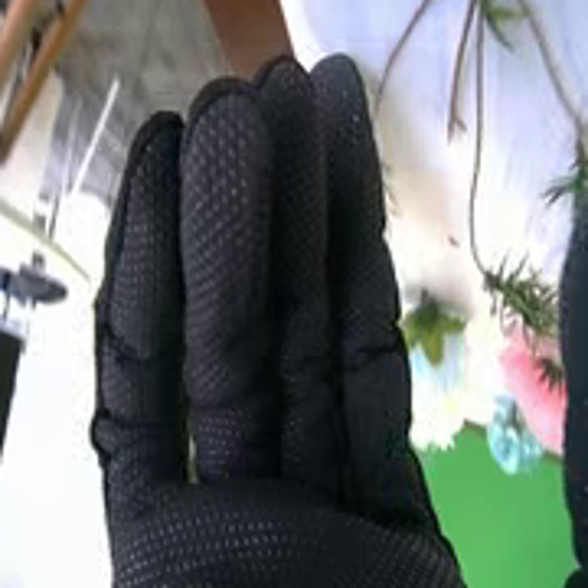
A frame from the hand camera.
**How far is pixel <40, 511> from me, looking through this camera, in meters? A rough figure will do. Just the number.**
2.61

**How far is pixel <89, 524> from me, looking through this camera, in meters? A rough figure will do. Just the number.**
2.54

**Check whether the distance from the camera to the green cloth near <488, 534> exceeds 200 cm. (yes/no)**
No.

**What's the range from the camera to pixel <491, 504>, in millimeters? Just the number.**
1130

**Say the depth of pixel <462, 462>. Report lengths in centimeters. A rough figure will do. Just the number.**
119

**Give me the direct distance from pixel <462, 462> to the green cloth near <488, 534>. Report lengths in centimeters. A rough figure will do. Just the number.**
13

